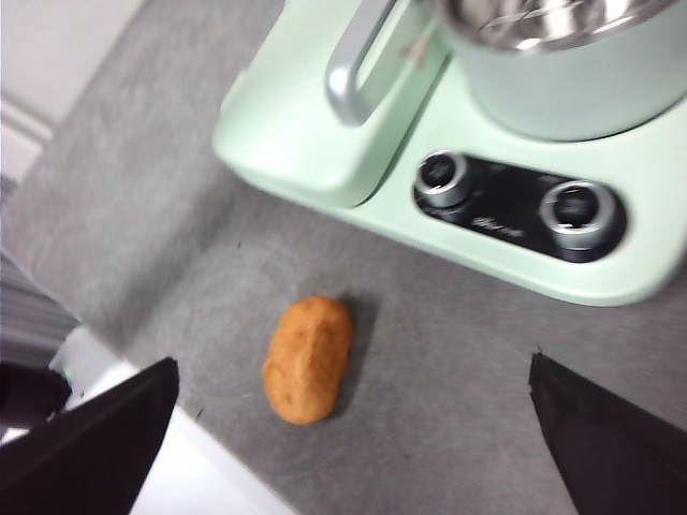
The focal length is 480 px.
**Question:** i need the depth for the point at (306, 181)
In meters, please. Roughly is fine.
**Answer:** 0.35 m or so.

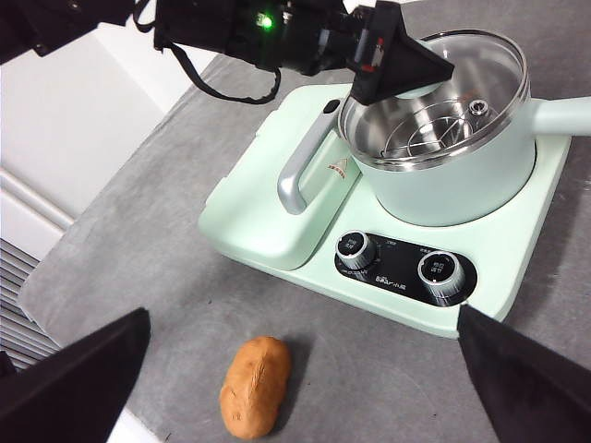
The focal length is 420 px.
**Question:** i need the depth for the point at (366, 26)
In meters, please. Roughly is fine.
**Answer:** 0.31 m or so.

